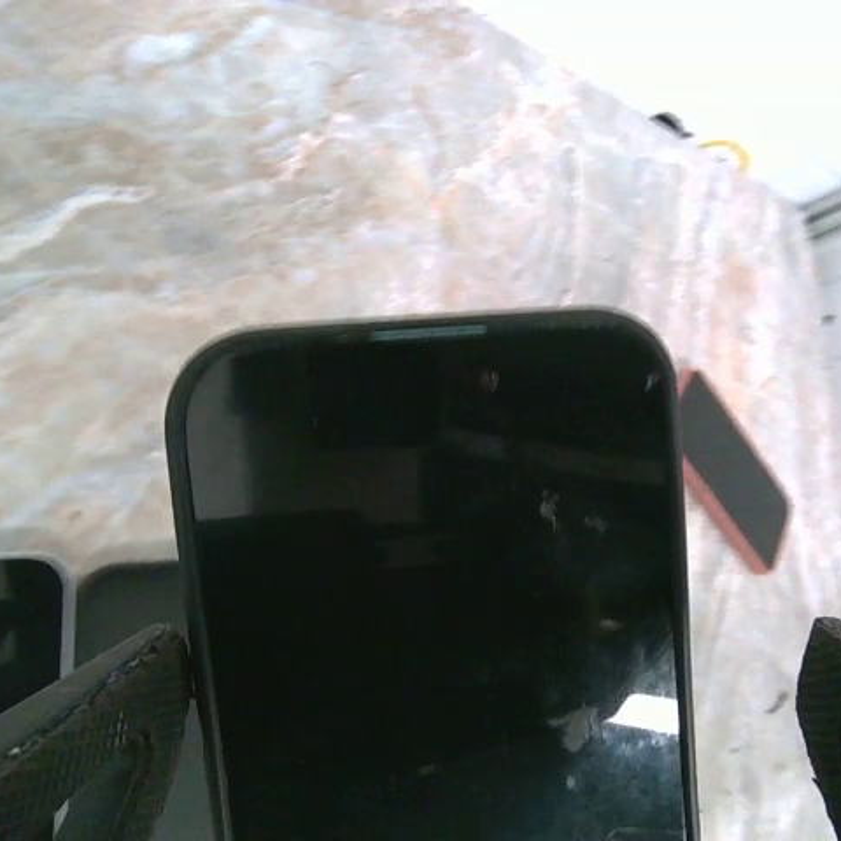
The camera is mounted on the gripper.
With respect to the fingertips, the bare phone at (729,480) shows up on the right side of the frame.
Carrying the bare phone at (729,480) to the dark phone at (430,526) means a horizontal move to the left in the frame.
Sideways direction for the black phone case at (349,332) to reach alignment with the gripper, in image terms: right.
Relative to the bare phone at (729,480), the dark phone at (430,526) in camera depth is closer.
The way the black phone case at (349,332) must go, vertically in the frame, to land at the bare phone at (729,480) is down.
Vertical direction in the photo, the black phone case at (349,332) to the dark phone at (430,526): down.
